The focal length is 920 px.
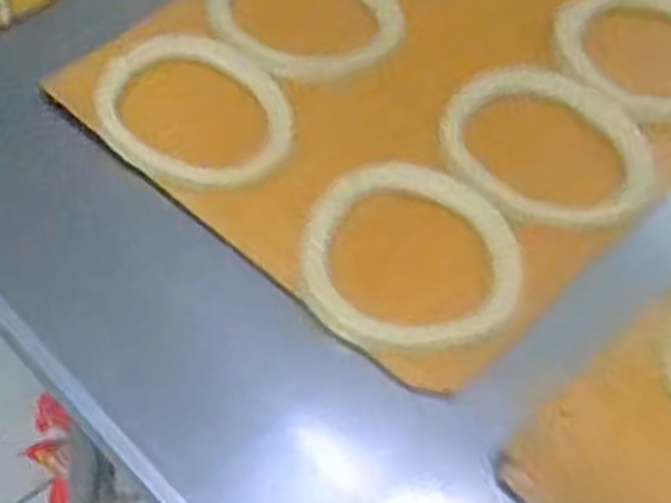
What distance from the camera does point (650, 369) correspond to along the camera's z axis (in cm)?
70.6

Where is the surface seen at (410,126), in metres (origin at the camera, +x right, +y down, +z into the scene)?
(0.063, -0.129, 1.064)

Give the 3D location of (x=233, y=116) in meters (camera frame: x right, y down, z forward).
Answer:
(-0.093, -0.113, 0.801)

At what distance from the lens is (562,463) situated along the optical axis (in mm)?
652

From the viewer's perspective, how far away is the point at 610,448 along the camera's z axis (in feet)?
2.199

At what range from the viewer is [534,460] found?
649 millimetres

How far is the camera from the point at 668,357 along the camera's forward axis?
71.3cm

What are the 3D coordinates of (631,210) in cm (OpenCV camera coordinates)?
(20.2, -2.6, 79.3)

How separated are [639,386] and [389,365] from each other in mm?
160

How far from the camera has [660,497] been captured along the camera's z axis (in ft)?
2.168

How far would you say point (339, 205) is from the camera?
0.713m

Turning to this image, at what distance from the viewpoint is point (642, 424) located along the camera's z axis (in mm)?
689

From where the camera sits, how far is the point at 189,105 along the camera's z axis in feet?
2.563
